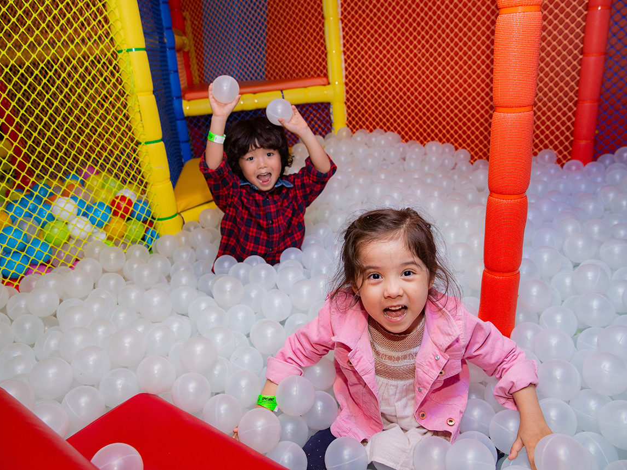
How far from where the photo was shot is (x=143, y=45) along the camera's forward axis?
2082 mm

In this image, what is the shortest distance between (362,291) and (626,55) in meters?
2.55

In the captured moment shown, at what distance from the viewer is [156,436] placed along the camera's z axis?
3.56 feet

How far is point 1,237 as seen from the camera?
2.13 meters

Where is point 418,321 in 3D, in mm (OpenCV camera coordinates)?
(257, 212, 1233)

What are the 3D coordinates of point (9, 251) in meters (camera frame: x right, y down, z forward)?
(-1.37, 0.07, 2.23)

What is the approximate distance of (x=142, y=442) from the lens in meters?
1.07

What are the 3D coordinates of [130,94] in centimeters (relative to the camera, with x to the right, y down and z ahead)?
(-78, -60, 213)

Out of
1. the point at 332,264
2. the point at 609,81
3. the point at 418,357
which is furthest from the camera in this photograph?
the point at 609,81

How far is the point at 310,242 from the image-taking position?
2.16m

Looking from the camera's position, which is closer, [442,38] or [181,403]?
[181,403]

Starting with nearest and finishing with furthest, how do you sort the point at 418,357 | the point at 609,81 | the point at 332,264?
the point at 418,357
the point at 332,264
the point at 609,81

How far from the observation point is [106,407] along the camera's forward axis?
1431 millimetres

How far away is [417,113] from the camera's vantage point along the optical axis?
10.7 feet

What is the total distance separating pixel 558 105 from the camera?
2.90 meters

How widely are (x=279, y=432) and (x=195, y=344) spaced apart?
376 mm

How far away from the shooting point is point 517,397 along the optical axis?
1179mm

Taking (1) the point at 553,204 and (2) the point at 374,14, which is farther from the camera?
(2) the point at 374,14

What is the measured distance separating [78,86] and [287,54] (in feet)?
4.89

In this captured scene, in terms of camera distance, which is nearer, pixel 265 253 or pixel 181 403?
pixel 181 403

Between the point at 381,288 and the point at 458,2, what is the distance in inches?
95.3

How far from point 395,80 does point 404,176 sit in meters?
0.89

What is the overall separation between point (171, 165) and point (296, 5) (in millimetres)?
1466
